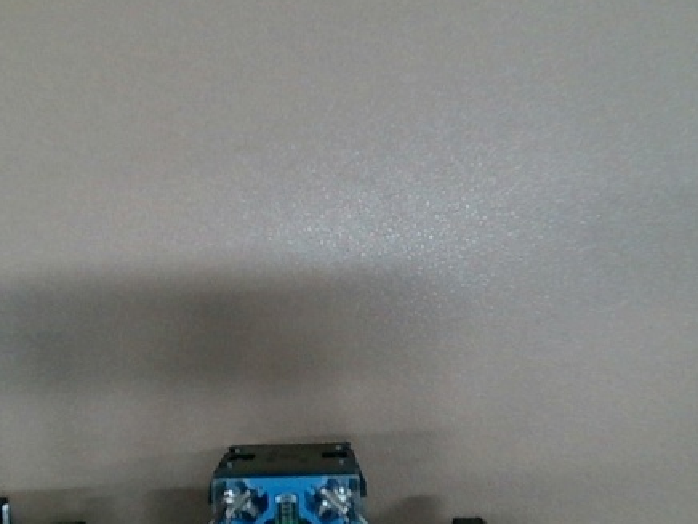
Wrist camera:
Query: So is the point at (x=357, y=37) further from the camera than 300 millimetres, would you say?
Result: nope
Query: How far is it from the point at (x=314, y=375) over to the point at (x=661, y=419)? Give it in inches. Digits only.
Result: 3.7
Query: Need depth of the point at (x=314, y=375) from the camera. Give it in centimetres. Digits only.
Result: 16.2
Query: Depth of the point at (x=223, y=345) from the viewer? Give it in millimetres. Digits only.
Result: 160
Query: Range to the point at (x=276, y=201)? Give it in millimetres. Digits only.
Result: 162
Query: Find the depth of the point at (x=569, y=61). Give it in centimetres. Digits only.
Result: 16.9
